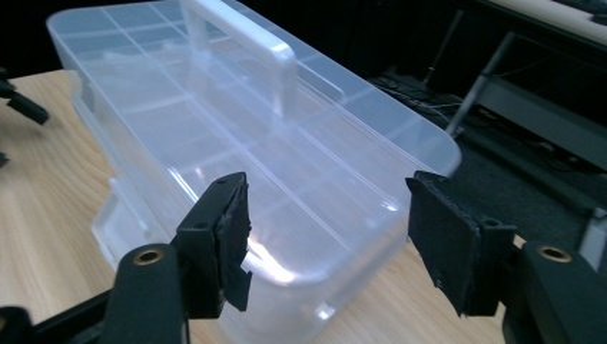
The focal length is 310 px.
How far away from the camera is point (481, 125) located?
182.5 centimetres

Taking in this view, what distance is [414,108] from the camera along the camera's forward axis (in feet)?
5.964

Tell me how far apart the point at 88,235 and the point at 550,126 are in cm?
168.3

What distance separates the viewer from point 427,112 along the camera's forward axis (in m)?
1.807

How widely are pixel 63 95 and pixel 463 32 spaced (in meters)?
1.905

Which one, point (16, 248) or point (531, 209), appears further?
point (531, 209)

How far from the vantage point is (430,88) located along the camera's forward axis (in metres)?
2.004

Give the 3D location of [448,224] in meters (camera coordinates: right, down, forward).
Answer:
(0.037, 0.013, 0.079)

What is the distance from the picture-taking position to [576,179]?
5.276 feet

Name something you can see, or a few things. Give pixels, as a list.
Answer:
- box [236, 144]

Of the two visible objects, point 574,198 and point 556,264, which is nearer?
point 556,264

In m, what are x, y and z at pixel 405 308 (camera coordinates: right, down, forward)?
(0.106, 0.139, 0.316)

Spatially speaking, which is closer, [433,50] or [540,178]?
[540,178]

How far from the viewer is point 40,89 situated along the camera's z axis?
45.0 centimetres

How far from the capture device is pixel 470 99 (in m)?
1.472

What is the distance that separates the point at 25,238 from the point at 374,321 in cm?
34.9

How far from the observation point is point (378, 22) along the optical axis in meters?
1.637

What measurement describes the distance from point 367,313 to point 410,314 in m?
0.046
